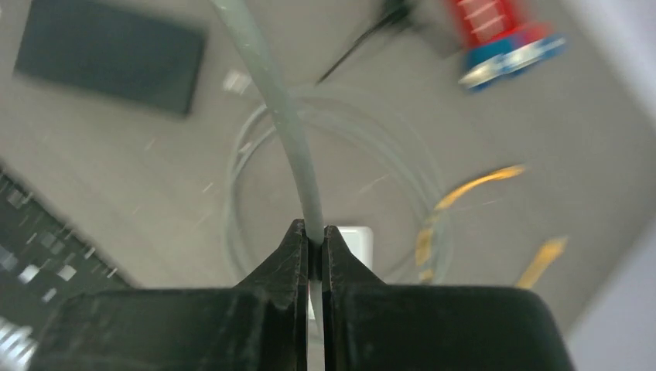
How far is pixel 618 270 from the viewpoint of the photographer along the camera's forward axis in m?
0.519

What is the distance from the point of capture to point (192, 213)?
1.233 ft

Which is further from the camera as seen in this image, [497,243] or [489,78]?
[497,243]

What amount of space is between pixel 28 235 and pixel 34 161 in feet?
0.248

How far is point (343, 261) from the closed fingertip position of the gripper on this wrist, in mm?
55

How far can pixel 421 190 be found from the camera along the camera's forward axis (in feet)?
1.444

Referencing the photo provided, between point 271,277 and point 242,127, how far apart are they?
328mm

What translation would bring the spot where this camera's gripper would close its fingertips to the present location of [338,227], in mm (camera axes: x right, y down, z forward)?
(21, 29, 265)

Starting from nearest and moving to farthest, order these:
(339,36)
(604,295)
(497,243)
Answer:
1. (339,36)
2. (497,243)
3. (604,295)

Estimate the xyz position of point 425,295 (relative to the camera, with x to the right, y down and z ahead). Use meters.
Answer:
(0.010, 0.011, 0.034)

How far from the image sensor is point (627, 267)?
1.704ft

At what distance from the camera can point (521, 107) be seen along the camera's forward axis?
0.475m

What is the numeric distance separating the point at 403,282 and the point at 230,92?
318 mm

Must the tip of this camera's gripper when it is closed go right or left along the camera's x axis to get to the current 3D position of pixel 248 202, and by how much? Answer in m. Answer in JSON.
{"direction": "left", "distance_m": 0.085}

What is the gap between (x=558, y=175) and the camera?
49.1cm

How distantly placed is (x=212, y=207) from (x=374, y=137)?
21.4cm

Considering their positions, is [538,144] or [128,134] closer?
[128,134]

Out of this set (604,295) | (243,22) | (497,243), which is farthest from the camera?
(604,295)

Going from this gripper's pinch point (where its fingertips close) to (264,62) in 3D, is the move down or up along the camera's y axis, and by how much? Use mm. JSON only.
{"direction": "up", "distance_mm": 47}

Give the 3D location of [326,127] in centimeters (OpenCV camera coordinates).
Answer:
(0.4, -7.7, 41.1)

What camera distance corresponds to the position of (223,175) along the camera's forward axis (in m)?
0.383

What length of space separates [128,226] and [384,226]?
29.8 centimetres

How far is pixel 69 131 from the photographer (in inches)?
13.68

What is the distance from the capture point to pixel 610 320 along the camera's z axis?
1.589 feet

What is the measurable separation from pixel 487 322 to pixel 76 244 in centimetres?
42.3

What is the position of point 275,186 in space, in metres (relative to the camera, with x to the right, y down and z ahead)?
(-0.057, -0.004, 0.397)

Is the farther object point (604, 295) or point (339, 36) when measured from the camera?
point (604, 295)
